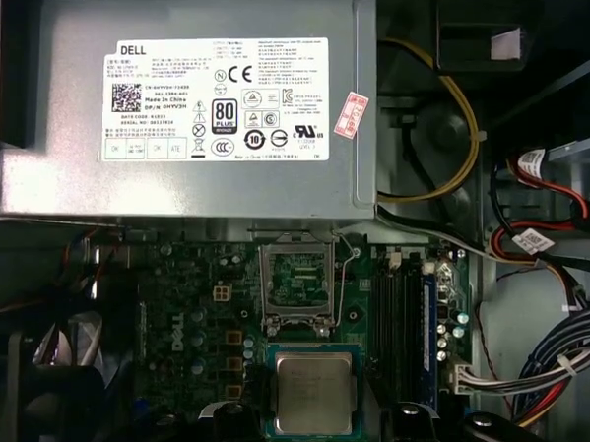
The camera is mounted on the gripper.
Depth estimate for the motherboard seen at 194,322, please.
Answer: Estimated at 26.9 centimeters.
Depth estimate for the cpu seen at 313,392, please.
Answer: Estimated at 15.1 centimeters.
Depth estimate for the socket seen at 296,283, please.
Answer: Estimated at 27.0 centimeters.
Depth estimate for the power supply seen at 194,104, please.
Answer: Estimated at 13.3 centimeters.
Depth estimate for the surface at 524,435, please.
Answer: Estimated at 9.7 centimeters.
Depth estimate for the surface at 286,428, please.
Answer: Estimated at 15.1 centimeters.
